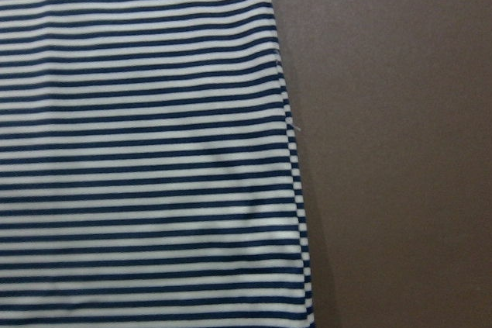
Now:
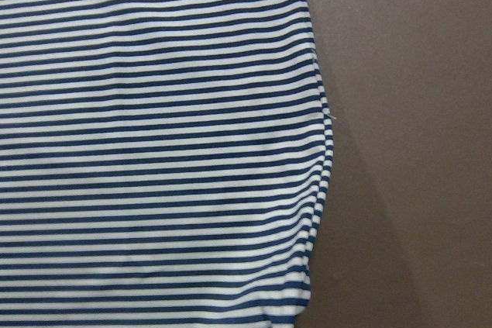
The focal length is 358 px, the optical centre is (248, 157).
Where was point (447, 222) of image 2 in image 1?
[438, 240]
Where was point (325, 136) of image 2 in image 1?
moved
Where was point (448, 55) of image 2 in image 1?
[436, 53]
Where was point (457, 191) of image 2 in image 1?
[448, 205]
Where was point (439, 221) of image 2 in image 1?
[429, 239]
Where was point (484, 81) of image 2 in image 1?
[475, 83]
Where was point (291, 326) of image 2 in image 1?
out of view
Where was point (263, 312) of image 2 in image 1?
out of view
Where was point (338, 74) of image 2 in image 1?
[315, 73]
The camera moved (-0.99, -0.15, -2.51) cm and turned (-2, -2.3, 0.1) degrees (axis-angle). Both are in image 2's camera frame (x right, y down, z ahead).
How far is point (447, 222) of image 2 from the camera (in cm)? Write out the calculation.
Match in image 1: (438, 240)
Lens distortion: small
With the camera's turn undone = (438, 240) rotated by (2, 2.3, -0.1) degrees = (455, 228)
Disparity in x = 455 − 447 = 8 px, too small to triangulate
Estimated depth ≈ 19.1 cm
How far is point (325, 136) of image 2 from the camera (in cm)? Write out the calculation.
Match in image 1: it moved, so can't triangulate
Estimated depth ≈ 19.9 cm
